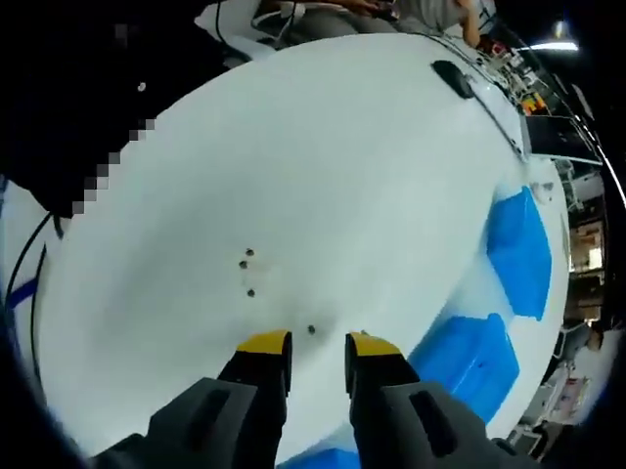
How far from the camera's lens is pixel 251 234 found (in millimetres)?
138

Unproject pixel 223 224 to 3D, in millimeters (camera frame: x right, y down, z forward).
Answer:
(-65, -8, 134)

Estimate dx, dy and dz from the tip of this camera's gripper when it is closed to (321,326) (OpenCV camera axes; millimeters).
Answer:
(-8, 9, 9)

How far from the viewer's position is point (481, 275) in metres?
0.180

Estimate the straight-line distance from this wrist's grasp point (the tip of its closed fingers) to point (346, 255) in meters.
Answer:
0.048

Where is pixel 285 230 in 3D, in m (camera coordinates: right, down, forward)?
(-0.022, -0.004, 0.143)

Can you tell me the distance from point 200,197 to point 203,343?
0.106 m

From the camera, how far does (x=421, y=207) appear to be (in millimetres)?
171

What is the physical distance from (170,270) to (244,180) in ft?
0.283

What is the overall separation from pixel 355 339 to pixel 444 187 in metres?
0.178

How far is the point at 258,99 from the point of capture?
0.156 meters

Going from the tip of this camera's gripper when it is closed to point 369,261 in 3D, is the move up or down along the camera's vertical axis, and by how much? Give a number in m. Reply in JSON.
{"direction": "up", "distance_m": 0.036}

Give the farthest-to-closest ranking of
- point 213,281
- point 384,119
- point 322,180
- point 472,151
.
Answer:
point 472,151 > point 384,119 > point 322,180 > point 213,281

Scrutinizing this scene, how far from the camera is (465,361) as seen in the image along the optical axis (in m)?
0.108

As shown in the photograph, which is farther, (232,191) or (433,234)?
(433,234)

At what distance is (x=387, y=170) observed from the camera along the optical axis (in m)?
0.170

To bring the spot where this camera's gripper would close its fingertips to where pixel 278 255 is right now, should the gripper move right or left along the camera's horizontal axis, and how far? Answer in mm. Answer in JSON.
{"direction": "left", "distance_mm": 38}

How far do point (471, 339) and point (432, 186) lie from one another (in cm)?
14.9

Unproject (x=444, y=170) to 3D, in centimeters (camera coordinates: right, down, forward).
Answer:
(14.0, -7.3, 18.9)

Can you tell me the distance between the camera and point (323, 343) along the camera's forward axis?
0.444ft

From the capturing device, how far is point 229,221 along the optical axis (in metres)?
0.136

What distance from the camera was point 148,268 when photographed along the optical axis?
0.381 ft

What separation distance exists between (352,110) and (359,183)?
81mm

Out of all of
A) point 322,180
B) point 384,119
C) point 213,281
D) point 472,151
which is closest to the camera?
point 213,281

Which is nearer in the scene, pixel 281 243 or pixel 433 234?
pixel 281 243

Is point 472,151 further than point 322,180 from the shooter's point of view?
Yes

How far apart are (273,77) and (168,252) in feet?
0.627
